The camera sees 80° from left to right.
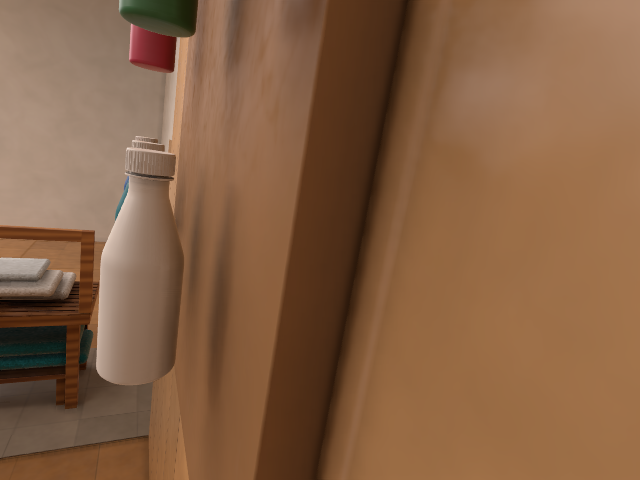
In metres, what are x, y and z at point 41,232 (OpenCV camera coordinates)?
(-1.180, -0.032, 1.608)

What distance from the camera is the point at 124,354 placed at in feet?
0.938

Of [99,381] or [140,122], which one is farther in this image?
[140,122]

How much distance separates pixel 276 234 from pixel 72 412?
2.208 m

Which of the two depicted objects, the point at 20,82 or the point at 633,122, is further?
the point at 20,82

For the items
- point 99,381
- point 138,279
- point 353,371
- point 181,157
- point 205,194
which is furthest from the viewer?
point 99,381

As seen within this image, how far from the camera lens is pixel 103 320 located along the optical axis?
0.285 metres

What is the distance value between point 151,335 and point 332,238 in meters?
0.182

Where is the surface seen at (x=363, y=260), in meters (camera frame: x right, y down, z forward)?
(0.023, 0.011, 0.197)

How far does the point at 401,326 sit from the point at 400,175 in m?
0.068

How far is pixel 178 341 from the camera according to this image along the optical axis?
1.896 feet

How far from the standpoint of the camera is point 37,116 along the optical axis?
401.0cm

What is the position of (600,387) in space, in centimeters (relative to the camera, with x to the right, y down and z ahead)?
(7.0, 3.7, 9.5)

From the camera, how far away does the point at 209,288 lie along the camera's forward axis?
1.211 feet

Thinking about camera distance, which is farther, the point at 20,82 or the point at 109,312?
the point at 20,82

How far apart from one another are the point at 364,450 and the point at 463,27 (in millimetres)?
192

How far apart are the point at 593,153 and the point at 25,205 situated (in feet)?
17.242

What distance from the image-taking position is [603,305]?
0.314 feet

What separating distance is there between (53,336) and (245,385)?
6.882 feet

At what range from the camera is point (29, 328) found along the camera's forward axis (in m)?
1.901

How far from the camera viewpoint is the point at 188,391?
1.495ft

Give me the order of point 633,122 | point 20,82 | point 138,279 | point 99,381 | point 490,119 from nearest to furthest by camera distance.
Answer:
point 633,122, point 490,119, point 138,279, point 99,381, point 20,82

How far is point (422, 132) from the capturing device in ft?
0.530
